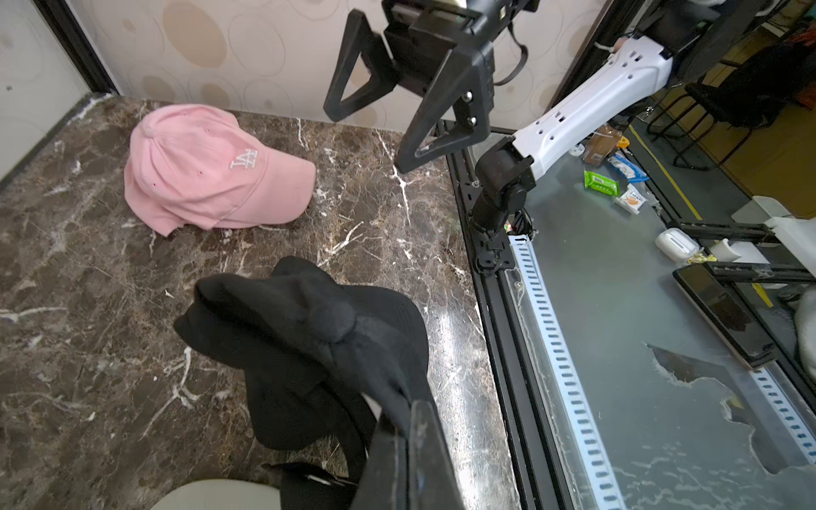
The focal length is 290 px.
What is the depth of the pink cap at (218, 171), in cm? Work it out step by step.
Actual span ≈ 18.5 cm
Opposite edges: (212, 107), (225, 227)
Apparent span = √((225 - 212)² + (227 - 107)²) = 121 px
Depth = focal length · actual span / apparent span = 290 · 18.5 / 121 = 44.3 cm
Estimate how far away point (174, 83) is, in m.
0.615
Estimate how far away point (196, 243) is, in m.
0.424
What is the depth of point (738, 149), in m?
2.329
